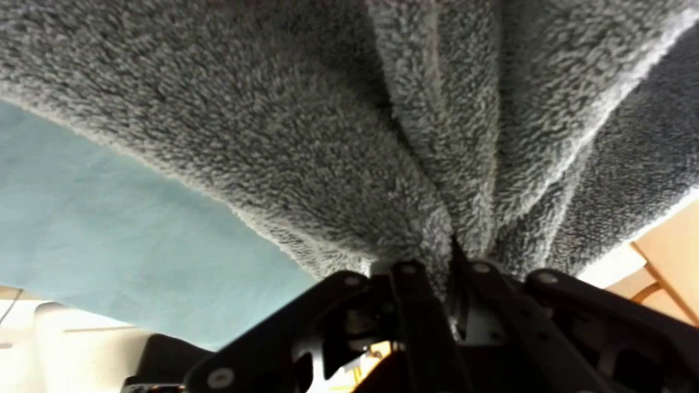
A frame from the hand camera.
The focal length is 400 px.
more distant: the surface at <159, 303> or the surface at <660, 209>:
surface at <159, 303>
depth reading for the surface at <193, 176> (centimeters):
12.3
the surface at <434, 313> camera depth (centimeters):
9.7
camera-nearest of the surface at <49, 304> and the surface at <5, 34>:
surface at <5, 34>
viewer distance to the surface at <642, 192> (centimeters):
16.3
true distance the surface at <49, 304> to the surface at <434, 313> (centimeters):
36.3
